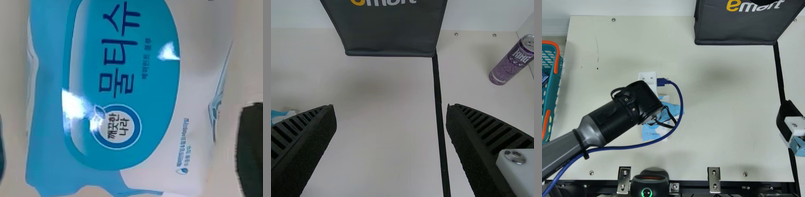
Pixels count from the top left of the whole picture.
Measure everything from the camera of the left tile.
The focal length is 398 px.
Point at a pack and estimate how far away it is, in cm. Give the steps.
Location: (198, 77)
Opposite edges: (30, 27), (234, 34)
Size in pixels = sqrt((234 - 30)^2 + (34 - 27)^2) = 204 px
True size: about 7.7 cm
Depth = focal length * true size / size in pixels = 398 * 7.7 / 204 = 15.0 cm
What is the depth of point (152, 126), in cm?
15.2
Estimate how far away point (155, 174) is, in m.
0.163
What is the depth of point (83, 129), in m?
0.152
